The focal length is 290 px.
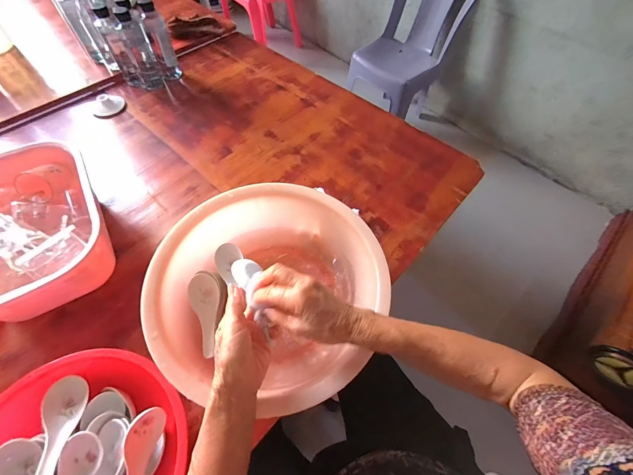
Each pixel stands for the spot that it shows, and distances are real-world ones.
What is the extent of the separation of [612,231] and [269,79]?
121.4cm

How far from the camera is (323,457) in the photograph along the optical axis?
1.671ft

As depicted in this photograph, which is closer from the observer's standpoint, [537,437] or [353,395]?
[537,437]

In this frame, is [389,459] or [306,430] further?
[306,430]

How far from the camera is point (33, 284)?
0.405 meters

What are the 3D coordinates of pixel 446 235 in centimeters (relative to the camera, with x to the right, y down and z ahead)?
(70.4, -1.3, 159.1)

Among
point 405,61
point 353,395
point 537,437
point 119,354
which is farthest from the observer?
point 405,61

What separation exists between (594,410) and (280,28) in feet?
7.614

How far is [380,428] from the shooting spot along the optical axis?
507mm

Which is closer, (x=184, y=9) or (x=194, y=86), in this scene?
(x=194, y=86)

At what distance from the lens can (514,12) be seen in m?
1.029

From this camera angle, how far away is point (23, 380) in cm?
36.5

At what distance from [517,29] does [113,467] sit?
162.2 centimetres

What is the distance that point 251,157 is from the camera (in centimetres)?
66.8

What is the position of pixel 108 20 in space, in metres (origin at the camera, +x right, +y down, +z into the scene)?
(-0.484, -0.506, 0.685)

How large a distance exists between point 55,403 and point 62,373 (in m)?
0.035

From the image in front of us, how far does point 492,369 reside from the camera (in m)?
0.298

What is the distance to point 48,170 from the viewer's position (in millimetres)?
508

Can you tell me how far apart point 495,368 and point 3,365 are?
2.174ft

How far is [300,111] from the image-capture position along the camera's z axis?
2.502ft

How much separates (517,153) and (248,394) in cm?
151.1

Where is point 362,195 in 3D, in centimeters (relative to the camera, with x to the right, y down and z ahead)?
(9.9, -8.9, 62.7)

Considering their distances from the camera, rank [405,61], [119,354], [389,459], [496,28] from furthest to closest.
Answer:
[405,61] → [496,28] → [389,459] → [119,354]
